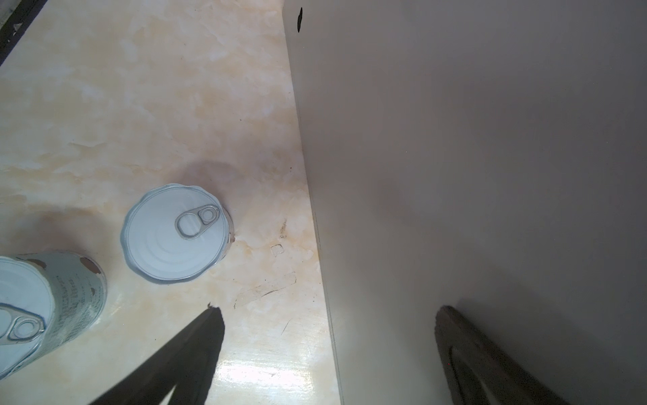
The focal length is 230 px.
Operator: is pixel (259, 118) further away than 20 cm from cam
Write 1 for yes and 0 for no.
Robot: 1
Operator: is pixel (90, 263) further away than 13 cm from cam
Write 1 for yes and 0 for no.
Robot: 1
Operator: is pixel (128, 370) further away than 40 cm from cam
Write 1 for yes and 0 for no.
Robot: 0
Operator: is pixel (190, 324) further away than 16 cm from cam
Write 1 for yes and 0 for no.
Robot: 0
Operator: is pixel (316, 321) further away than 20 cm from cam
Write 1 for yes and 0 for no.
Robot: 1
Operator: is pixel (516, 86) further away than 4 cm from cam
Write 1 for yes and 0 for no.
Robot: 1
